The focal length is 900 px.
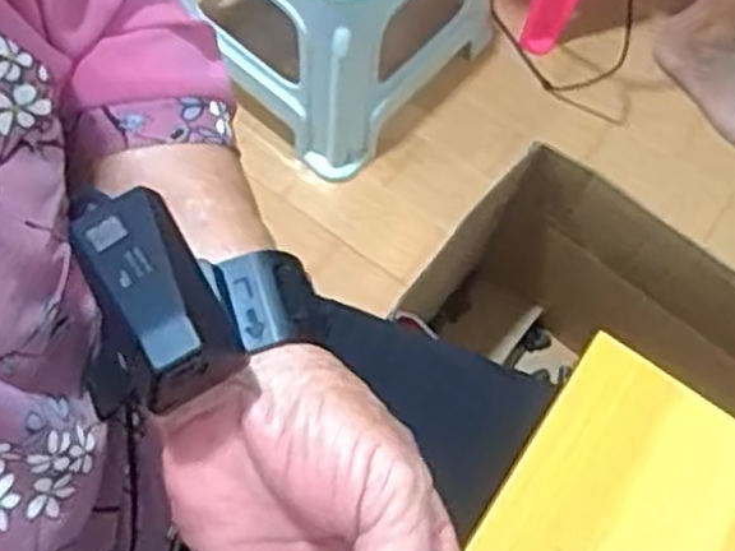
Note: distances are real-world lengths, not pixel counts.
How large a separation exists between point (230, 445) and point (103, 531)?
119 mm

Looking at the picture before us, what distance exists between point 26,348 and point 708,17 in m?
0.992

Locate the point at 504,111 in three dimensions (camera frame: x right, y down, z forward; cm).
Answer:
(16.9, -20.2, 109.2)

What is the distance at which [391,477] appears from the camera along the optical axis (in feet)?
0.925

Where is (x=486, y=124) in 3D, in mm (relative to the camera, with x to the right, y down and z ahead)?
(146, -185, 1088)

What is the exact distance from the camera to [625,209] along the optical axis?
72.0cm

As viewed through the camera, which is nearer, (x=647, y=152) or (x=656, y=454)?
(x=656, y=454)

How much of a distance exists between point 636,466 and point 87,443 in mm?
240

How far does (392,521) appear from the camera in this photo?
0.918 ft

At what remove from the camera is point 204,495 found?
29.9 centimetres

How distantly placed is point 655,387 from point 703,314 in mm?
348

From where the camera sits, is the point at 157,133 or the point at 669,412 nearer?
the point at 157,133

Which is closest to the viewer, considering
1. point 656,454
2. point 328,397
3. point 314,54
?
point 328,397

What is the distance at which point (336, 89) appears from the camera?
0.919m

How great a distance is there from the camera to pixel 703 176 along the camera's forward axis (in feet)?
3.563

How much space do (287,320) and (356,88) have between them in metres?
0.646

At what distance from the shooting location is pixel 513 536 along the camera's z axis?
1.346 feet

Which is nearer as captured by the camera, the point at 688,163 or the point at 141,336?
the point at 141,336

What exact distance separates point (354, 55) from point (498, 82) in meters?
0.302

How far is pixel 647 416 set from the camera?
42.6 centimetres

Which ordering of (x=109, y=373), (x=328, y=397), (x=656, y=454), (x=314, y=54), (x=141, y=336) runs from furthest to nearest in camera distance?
(x=314, y=54), (x=656, y=454), (x=109, y=373), (x=328, y=397), (x=141, y=336)

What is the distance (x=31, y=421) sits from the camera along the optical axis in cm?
30.8

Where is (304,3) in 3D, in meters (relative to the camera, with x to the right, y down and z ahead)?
(-0.060, -0.259, 0.837)
